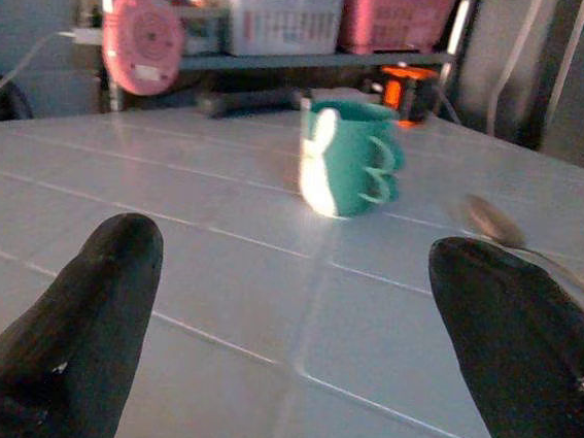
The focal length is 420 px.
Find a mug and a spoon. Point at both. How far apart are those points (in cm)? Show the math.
Mug: pixel (352, 156), depth ≈ 33.8 cm
Spoon: pixel (489, 219), depth ≈ 35.8 cm
Gap in the image plane ≈ 13.3 cm
Depth gap = 35.8 - 33.8 = 2.0 cm
Total distance = sqrt(gap in the image plane^2 + depth gap^2) = sqrt(13.3^2 + 2.0^2) = 13.4 cm
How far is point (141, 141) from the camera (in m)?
0.564
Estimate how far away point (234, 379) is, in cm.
21.7
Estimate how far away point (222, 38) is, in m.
0.747
